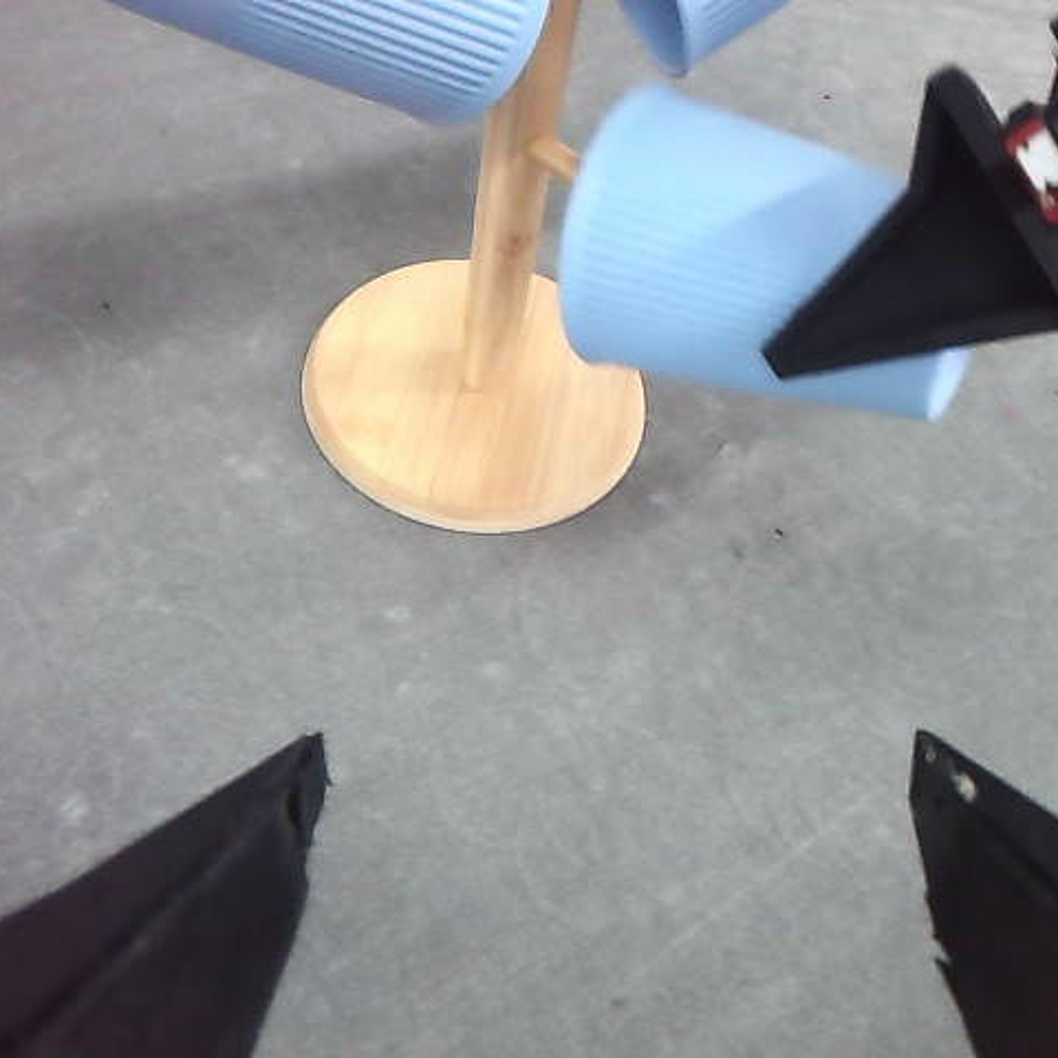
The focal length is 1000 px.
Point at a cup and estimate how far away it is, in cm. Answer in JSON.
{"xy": [708, 221], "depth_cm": 27.7}
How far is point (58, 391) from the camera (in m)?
0.419
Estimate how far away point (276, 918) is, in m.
0.111
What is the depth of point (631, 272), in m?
0.284
